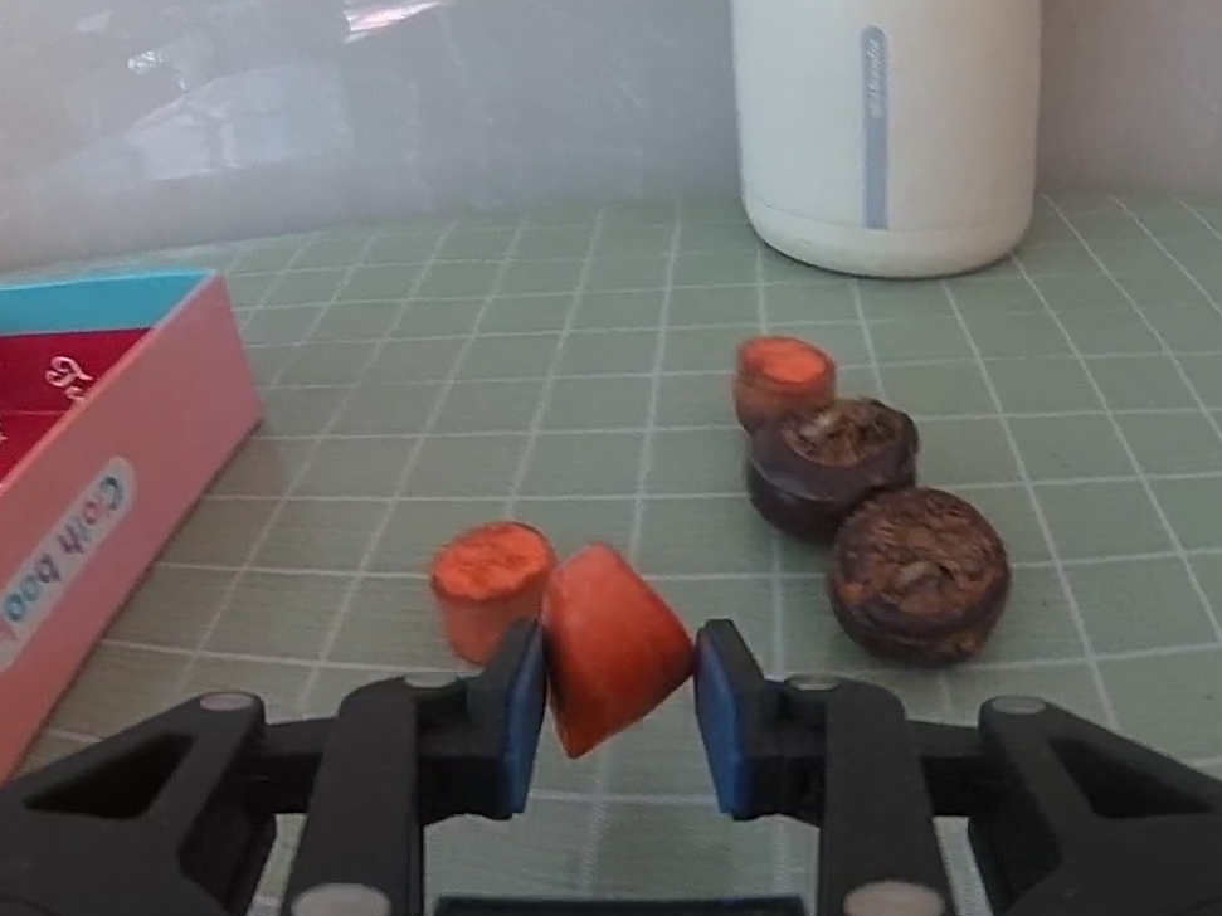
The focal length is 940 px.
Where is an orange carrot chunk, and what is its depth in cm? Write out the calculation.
Position in the image: (492, 573)
Edges: (441, 626), (540, 535)
Apparent size = sqrt((540 - 441)^2 + (626 - 535)^2) = 134 px
True size ≈ 3.1 cm
Distance = focal length * true size / apparent size = 940 * 3.1 / 134 = 21.7 cm
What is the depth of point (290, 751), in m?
0.085
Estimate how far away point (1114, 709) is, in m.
0.176
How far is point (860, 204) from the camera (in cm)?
33.8
